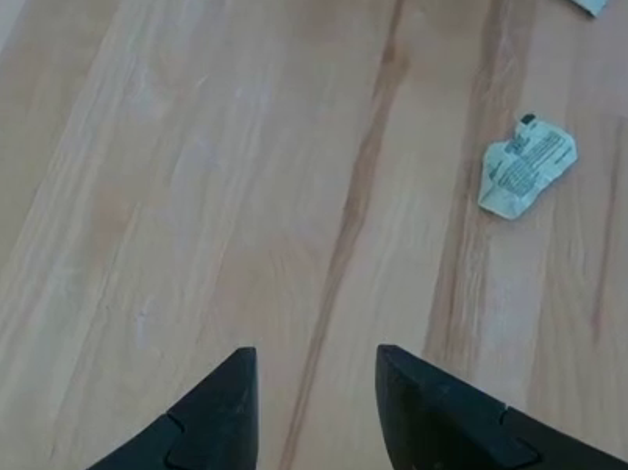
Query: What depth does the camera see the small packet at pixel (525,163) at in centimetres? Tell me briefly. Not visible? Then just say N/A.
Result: 23.1 centimetres from the camera.
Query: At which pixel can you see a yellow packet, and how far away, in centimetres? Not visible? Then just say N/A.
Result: N/A
